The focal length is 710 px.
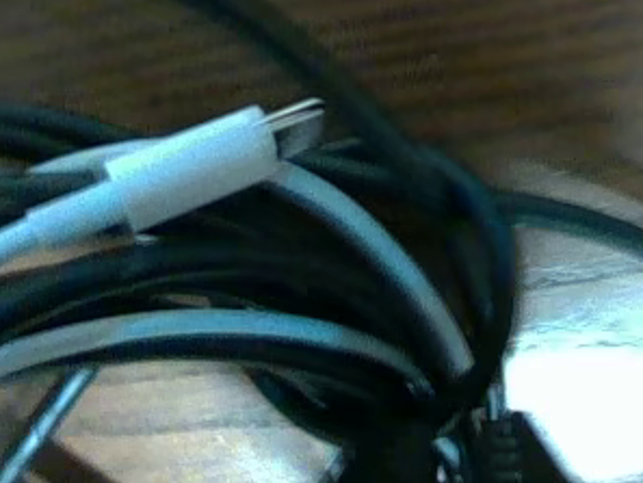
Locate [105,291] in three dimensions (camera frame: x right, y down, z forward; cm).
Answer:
(-2.8, 0.7, 10.2)

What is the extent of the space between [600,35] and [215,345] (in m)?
0.07

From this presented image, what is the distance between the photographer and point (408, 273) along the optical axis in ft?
0.33

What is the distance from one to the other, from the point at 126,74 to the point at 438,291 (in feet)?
0.19

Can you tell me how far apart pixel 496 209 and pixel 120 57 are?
6.0 centimetres

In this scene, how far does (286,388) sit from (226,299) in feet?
0.07

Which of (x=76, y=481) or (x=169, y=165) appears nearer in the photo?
(x=169, y=165)

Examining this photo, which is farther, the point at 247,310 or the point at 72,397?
the point at 72,397

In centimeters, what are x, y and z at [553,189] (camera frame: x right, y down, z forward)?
(3.5, -0.8, 10.3)

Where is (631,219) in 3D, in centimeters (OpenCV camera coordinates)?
(4.7, -0.3, 10.2)

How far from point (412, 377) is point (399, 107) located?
4.0cm

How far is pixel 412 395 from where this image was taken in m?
0.11

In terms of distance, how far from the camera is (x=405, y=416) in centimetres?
10.6

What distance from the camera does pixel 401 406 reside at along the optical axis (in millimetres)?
106

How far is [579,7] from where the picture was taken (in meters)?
0.09

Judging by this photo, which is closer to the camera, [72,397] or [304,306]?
[304,306]

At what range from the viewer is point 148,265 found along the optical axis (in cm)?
10.1

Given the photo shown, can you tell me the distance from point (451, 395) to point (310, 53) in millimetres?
54

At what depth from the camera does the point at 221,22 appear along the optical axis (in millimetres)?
103

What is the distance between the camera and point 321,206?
100 mm

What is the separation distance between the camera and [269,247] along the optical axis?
10.2 cm
